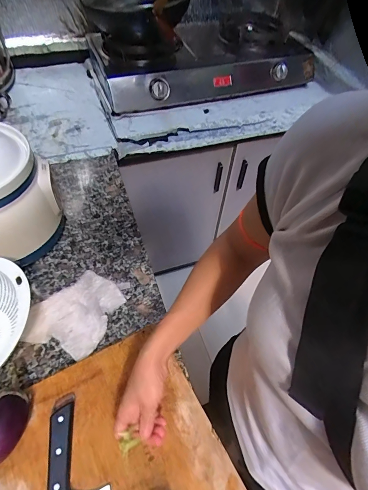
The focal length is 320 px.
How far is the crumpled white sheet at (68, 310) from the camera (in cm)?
59.2
